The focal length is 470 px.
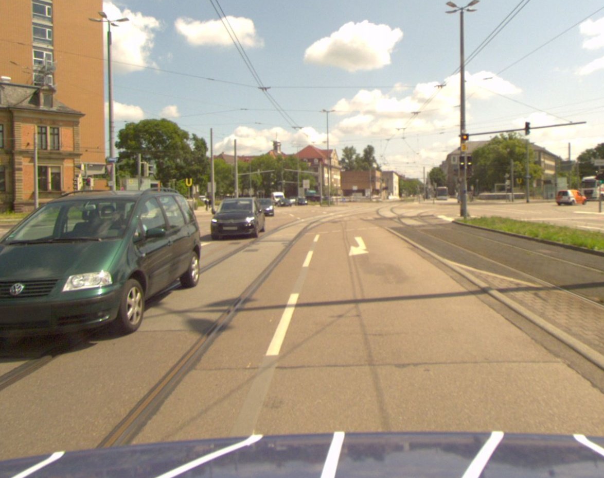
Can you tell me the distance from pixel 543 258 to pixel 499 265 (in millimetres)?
1762

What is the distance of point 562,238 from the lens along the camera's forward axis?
15227 millimetres

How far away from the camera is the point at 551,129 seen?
2869cm

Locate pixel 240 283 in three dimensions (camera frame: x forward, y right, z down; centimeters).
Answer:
(968, -116, 86)

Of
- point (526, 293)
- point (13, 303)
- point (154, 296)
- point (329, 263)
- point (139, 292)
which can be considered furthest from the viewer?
point (329, 263)

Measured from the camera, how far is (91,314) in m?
5.12

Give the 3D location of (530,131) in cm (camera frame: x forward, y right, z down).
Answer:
(2851, 1487, -688)

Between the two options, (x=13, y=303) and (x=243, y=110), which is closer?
(x=13, y=303)

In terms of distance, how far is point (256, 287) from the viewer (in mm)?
9205

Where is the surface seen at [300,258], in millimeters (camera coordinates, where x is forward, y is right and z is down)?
(12877, 38, 513)

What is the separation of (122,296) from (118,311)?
21 cm

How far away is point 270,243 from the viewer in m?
17.1

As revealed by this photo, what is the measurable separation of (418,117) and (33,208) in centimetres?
4284

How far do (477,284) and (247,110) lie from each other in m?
17.5

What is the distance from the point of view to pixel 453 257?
1224 cm

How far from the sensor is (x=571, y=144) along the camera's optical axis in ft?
222

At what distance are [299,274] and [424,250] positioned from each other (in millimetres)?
5273

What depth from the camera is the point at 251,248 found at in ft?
53.0

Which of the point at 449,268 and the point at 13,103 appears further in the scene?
the point at 13,103

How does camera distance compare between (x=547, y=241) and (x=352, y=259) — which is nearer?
(x=352, y=259)

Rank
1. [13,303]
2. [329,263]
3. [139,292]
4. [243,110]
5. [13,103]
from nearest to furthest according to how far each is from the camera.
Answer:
[13,303]
[139,292]
[329,263]
[243,110]
[13,103]

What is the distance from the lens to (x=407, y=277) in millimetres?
9765

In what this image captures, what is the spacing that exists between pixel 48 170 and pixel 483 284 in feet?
171
